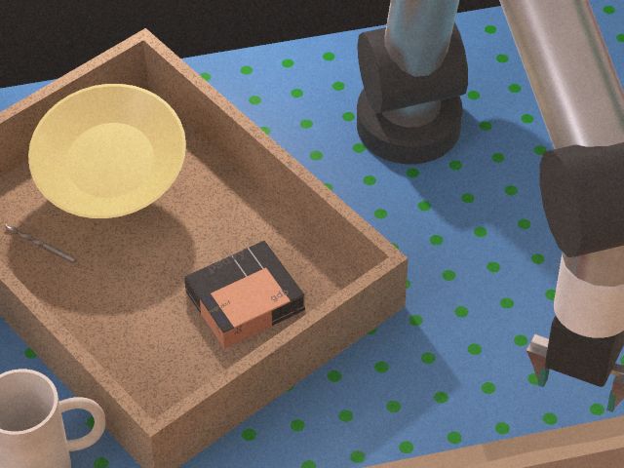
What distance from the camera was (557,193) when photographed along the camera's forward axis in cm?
135.3

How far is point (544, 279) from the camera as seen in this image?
1762mm

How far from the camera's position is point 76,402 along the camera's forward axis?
5.121ft

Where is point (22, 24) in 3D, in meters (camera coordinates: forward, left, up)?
(2.079, 0.331, 0.239)

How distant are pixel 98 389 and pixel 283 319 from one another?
0.681 ft

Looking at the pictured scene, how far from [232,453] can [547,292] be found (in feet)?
1.15

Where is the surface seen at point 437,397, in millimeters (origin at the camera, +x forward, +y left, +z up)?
(1675, -115, -150)

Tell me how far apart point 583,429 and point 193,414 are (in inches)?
24.61

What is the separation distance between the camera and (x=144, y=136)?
5.874 feet

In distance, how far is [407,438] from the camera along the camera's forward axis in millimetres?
1647

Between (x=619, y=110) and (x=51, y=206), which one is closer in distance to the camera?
(x=619, y=110)

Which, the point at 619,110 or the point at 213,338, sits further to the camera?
the point at 213,338

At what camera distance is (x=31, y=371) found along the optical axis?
1563mm

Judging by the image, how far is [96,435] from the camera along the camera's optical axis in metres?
1.60

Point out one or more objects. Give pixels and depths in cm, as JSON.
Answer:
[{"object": "box", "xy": [245, 293], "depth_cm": 171.6}, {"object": "plate", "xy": [106, 150], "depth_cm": 178.4}]

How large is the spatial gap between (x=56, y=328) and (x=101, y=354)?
82 millimetres

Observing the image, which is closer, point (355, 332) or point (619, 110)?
point (619, 110)

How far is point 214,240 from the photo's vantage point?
179.0 centimetres
